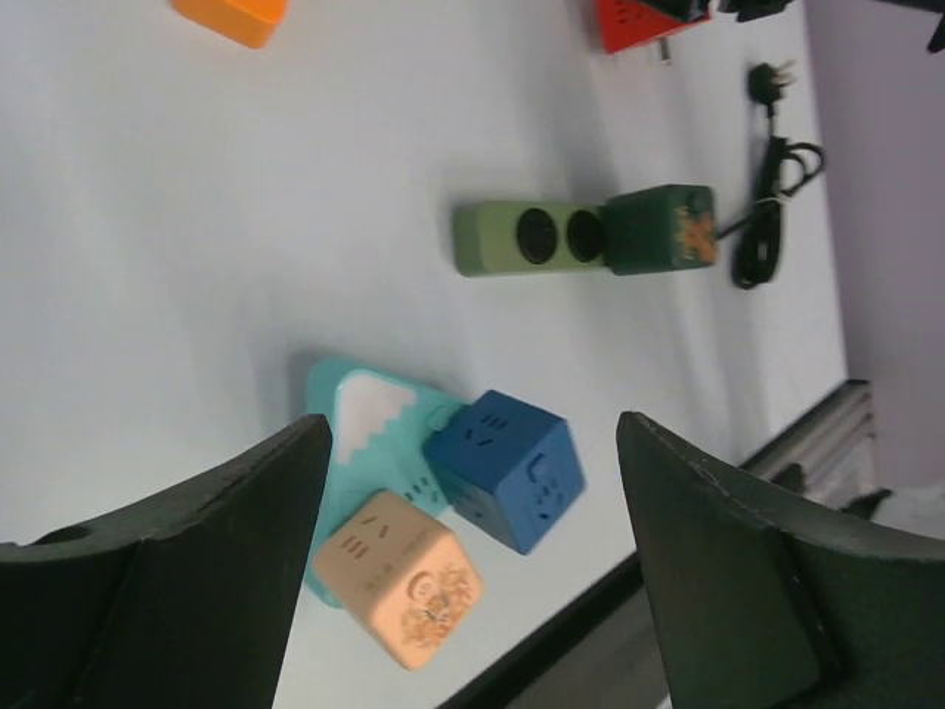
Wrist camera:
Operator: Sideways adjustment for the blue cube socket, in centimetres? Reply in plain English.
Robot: 1.7 cm right, approximately.
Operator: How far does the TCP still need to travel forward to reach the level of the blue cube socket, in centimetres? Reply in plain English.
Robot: Close to 6.5 cm.
